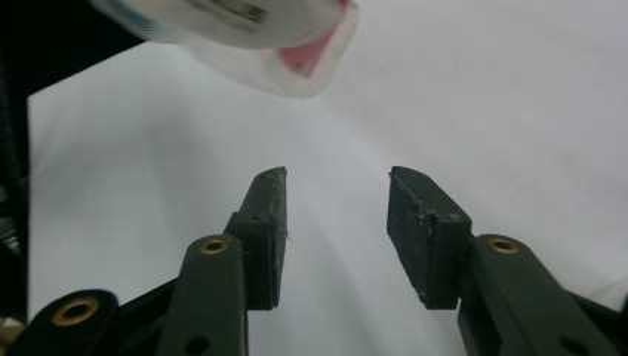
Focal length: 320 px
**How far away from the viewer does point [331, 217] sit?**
7.6 inches

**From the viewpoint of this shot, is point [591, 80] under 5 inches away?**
No

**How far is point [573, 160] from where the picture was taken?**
7.3 inches

